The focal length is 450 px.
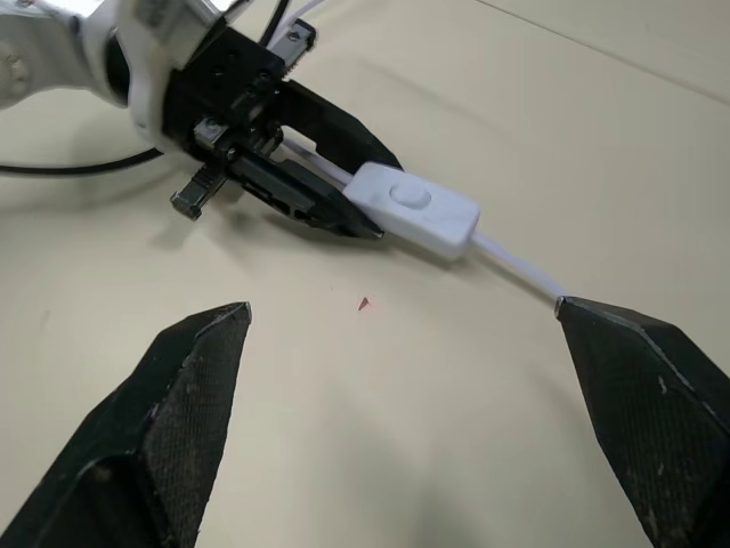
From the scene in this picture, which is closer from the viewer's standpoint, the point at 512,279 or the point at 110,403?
the point at 110,403

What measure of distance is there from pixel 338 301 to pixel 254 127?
8.8 cm

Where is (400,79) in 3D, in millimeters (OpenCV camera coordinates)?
(28, -129, 296)

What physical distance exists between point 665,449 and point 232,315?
0.256 feet

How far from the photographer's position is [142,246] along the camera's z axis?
0.234 m

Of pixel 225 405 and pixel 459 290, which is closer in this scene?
pixel 225 405

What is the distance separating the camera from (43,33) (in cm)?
18.4

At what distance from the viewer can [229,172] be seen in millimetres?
204

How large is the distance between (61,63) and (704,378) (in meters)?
0.247

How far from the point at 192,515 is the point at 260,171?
6.10 inches

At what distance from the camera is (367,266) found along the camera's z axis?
0.726 ft

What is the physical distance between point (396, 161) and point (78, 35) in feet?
0.481

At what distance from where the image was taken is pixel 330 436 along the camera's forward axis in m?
0.181

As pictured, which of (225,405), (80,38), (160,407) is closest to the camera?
(160,407)

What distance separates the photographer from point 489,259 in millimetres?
218

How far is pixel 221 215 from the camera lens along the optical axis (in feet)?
0.796

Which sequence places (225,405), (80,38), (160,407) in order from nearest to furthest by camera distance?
1. (160,407)
2. (225,405)
3. (80,38)

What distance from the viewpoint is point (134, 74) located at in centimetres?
18.2

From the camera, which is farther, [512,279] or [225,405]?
[512,279]

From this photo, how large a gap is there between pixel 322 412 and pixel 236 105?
0.136m

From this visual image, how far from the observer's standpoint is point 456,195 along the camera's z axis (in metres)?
0.206

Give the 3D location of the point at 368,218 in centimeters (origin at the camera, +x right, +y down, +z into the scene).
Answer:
(0.5, -2.5, 20.8)

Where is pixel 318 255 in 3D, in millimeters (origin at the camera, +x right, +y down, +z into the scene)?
(-20, -9, 227)
